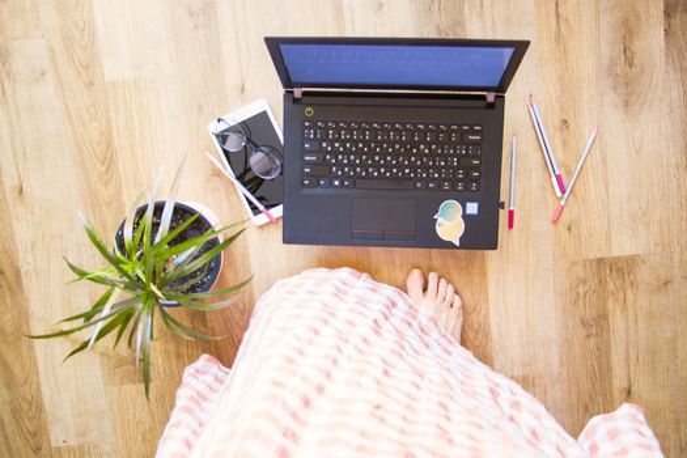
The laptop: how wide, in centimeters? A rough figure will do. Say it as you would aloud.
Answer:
Thirty-two centimetres
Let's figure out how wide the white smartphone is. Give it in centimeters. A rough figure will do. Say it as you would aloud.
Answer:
Ten centimetres
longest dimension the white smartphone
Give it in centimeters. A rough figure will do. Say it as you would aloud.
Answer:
Eighteen centimetres
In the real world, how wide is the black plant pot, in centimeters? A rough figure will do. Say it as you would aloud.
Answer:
Fourteen centimetres
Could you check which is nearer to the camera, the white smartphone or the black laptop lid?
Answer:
The black laptop lid
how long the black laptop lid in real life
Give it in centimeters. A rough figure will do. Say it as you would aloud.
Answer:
Thirty-three centimetres
